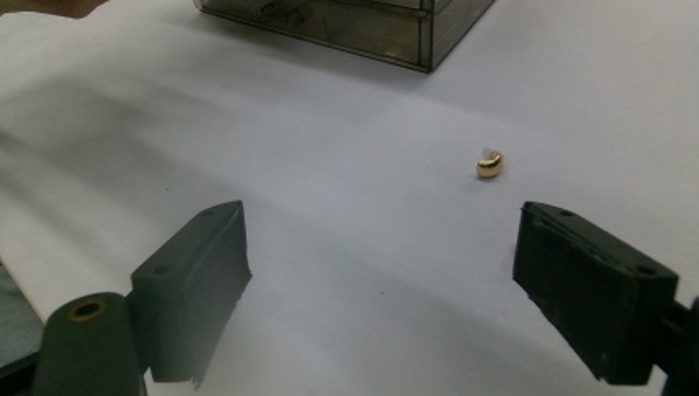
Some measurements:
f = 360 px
pixel (169,136) depth from viewpoint ... 22.3 centimeters
estimated depth of pixel (519,322) ... 12.8 centimeters
pixel (271,200) depth estimate ... 18.0 centimeters
pixel (194,248)-to-pixel (410,126) depth gap ... 12.3 centimeters
range pixel (328,32) to pixel (194,248) ... 20.9 centimeters
pixel (271,200) ↔ pixel (316,86) distance ... 8.9 centimeters
measured depth of pixel (316,86) ... 22.9 centimeters
depth to pixel (328,32) ... 24.1 centimeters
